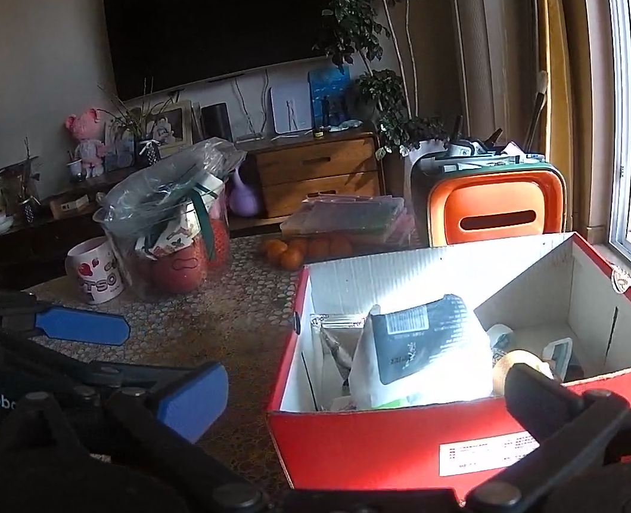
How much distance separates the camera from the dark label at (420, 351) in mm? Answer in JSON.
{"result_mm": 292}
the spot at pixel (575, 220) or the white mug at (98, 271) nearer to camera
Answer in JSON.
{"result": "white mug at (98, 271)"}
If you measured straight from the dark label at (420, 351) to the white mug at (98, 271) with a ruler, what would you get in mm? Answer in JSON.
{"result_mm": 595}
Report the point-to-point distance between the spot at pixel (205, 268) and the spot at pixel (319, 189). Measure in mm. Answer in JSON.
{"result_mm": 1260}
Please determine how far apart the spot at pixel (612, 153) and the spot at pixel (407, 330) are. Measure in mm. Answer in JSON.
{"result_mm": 1574}
